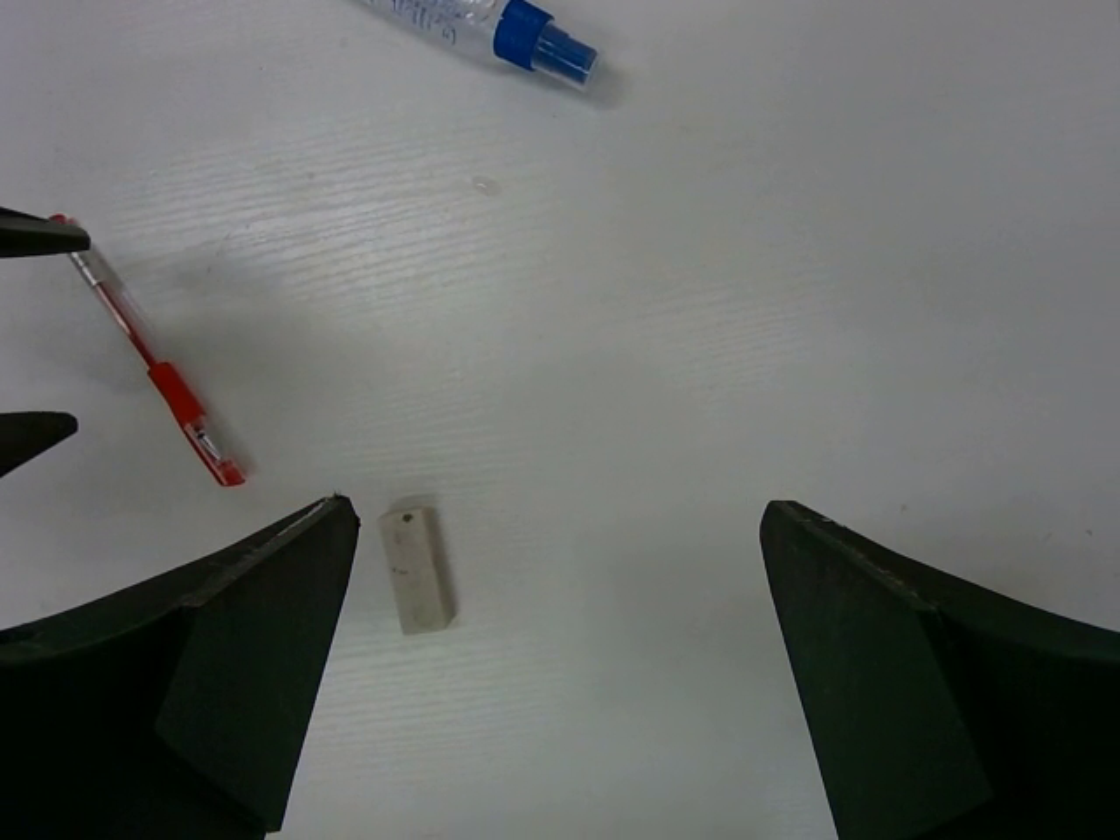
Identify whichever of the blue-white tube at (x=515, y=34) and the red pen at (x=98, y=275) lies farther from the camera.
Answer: red pen
